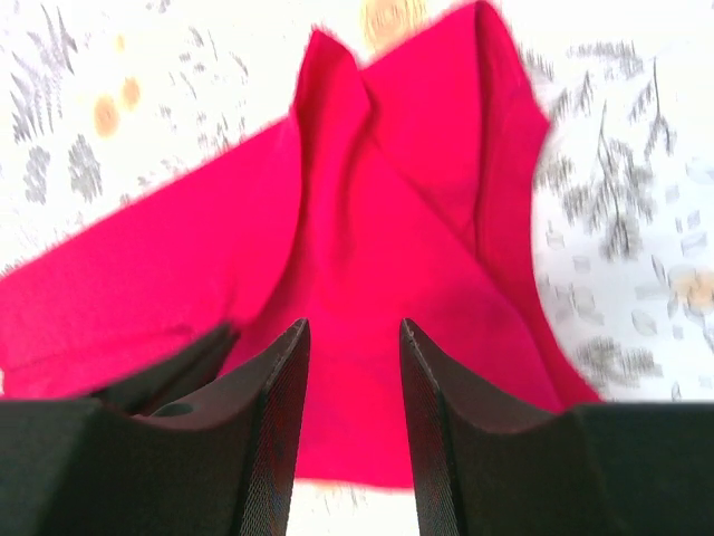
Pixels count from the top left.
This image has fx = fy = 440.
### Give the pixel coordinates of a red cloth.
x=368, y=223

